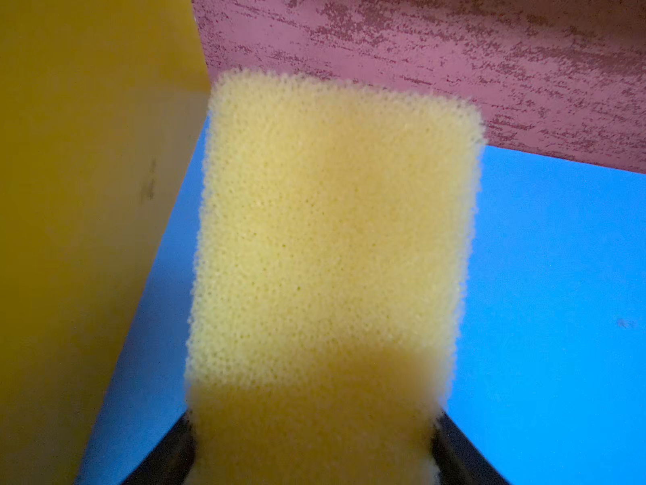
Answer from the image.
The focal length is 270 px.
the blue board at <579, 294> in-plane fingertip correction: Right by 5.1 inches, up by 0.2 inches
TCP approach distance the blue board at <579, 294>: 1.8 inches
